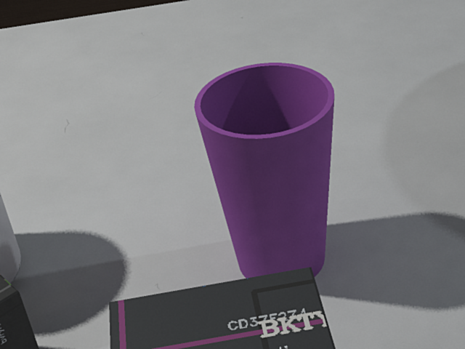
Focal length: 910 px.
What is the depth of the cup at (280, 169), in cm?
44.7
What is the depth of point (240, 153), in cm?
42.1
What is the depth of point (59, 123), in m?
0.640
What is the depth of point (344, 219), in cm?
52.2
